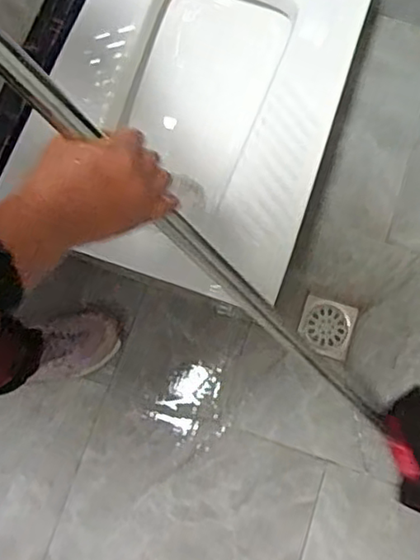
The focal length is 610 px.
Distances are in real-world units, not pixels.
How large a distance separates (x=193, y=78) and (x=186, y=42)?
0.07 meters

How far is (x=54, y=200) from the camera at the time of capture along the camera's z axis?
46.7 cm

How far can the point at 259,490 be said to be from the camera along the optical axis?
1126 mm

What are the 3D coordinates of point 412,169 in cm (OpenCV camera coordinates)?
(40.8, -22.4, 116.5)

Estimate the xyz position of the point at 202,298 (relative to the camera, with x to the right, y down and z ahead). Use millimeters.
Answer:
(-9, 26, 1142)

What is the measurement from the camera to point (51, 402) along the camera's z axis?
1.15 meters

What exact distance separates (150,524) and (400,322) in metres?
0.55

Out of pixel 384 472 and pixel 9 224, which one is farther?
pixel 384 472

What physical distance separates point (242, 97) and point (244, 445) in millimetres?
630

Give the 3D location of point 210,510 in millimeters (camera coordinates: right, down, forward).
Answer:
(9, 379, 1129)

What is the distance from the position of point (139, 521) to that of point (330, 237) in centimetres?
58.4

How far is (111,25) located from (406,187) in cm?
65.0

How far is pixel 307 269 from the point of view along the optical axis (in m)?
1.15

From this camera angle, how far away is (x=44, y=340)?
1.09 m

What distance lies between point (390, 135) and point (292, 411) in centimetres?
56.5

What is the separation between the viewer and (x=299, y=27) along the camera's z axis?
0.99 meters

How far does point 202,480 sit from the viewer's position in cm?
113.5

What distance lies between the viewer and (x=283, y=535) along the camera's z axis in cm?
111.5

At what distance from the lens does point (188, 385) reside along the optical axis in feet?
3.79
